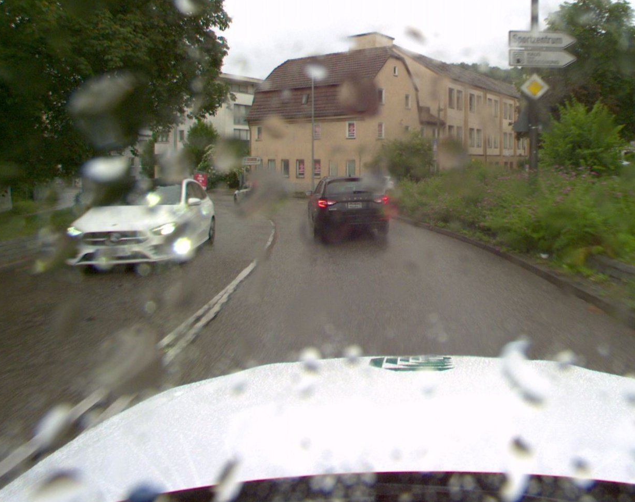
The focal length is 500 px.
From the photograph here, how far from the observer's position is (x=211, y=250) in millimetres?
10898

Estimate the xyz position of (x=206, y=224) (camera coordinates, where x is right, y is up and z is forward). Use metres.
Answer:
(-2.27, 0.61, 11.42)

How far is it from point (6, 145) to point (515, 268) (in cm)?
1263

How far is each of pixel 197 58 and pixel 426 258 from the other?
9.71 metres

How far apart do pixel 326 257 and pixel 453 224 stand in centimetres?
366

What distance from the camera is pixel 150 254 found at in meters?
9.34

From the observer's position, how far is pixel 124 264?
9.35m

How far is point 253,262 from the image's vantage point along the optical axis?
9.08 metres

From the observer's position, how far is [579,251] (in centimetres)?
626

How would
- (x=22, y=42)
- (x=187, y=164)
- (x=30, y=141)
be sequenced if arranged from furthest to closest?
(x=187, y=164)
(x=30, y=141)
(x=22, y=42)

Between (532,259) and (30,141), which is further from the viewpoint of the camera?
(30,141)

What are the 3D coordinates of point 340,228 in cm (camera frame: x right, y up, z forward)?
(56, 48, 1101)

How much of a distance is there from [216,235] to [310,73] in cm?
3437

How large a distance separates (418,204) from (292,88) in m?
30.8

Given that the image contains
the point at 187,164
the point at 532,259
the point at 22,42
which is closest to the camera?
the point at 532,259

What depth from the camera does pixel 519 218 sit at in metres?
7.79

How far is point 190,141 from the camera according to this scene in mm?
58014

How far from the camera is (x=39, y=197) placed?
1598 inches

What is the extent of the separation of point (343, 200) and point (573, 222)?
17.4 feet

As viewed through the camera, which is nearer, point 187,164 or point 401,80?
point 401,80

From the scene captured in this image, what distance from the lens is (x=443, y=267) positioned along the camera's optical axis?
7462 millimetres

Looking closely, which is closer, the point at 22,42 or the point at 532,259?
the point at 532,259

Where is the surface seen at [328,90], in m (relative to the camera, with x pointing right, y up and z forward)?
(0.95, 13.01, 40.62)
